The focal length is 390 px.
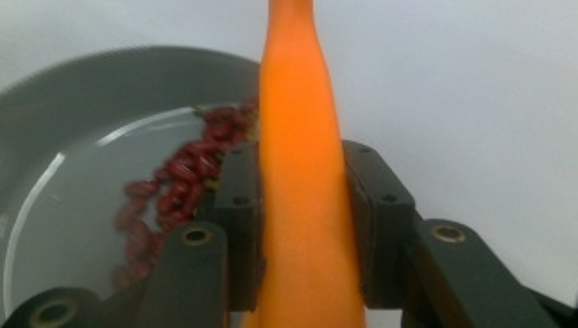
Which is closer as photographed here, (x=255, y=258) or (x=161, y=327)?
(x=161, y=327)

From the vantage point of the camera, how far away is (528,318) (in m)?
0.05

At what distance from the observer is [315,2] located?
0.27 m

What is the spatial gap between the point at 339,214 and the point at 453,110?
15.2 cm

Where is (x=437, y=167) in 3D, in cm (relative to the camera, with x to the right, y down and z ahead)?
(7.1, 0.2, 19.1)

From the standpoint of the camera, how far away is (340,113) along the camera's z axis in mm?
210

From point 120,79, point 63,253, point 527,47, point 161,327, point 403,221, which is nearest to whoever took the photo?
point 161,327

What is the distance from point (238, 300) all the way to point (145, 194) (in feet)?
0.38

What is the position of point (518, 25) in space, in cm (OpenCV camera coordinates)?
(14.8, -9.0, 25.9)

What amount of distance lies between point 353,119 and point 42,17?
0.753 ft

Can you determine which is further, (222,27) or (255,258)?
(222,27)

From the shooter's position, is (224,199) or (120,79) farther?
(120,79)

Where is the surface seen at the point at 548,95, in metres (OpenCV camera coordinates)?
(0.142, -0.038, 0.222)

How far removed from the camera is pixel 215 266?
6.3 cm

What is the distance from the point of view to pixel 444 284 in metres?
0.06

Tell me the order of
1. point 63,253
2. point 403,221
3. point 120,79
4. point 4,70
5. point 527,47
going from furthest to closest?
1. point 527,47
2. point 4,70
3. point 120,79
4. point 63,253
5. point 403,221

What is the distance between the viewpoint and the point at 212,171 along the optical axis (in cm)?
18.6

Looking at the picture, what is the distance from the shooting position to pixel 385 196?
0.08 meters

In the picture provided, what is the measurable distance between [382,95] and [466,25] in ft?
0.30

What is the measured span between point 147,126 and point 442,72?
0.560ft

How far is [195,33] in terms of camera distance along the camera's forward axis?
0.25m

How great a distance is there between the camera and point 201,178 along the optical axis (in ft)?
0.61

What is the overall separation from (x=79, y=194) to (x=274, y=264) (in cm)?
13.6
